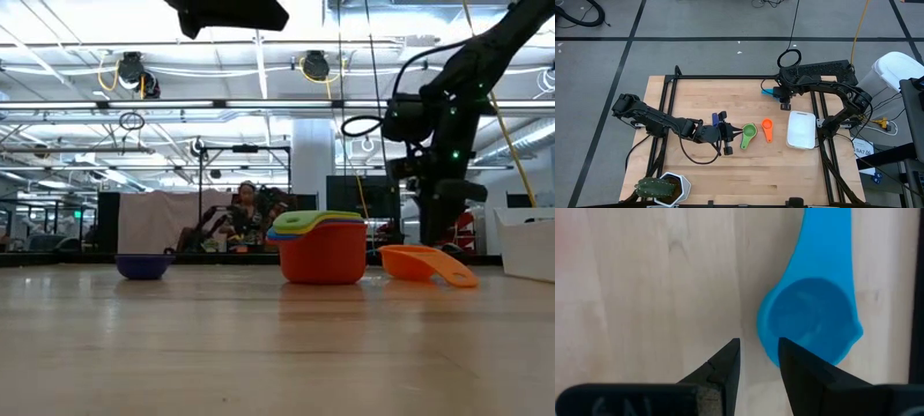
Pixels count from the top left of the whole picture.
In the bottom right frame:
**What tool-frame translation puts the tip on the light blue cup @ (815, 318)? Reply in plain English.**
Estimate: 45 mm to the right, 3 mm up and 32 mm forward.

